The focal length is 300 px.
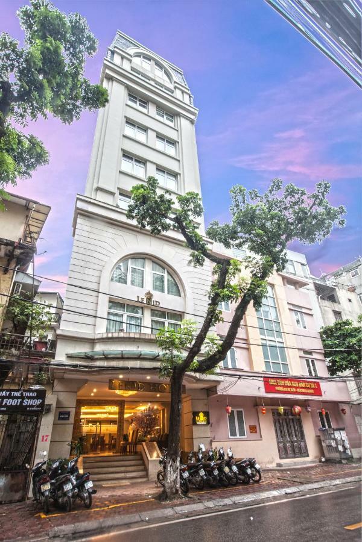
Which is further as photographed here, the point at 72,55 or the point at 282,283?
the point at 282,283

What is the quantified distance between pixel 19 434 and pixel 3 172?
8215mm

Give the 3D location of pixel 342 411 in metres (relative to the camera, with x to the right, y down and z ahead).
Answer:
(9.71, 8.45, 17.72)

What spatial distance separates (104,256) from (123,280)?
146 cm

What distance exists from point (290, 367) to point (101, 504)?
42.4ft

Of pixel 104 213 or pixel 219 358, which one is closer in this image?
pixel 219 358

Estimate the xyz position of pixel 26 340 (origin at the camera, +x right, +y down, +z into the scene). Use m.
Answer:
(-6.24, 2.81, 11.91)

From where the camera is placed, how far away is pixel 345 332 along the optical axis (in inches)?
800

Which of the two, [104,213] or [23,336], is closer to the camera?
[23,336]

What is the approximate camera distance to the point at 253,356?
1644 centimetres

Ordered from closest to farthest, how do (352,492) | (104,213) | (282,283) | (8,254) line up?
(352,492)
(8,254)
(104,213)
(282,283)

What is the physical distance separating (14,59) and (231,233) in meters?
9.09

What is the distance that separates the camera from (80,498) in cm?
779

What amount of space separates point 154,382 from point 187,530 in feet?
21.6

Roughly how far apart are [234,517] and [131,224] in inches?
481

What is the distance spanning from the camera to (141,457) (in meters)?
12.7

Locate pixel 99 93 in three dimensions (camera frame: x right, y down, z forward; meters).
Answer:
(-2.70, -5.88, 9.75)

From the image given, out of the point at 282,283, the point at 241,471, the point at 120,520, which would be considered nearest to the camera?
the point at 120,520

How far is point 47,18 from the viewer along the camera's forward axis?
28.3 feet

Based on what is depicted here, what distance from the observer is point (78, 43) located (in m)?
9.28

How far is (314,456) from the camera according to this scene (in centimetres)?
1587

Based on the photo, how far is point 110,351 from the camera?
36.0ft

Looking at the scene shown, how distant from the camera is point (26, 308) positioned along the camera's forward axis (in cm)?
1166
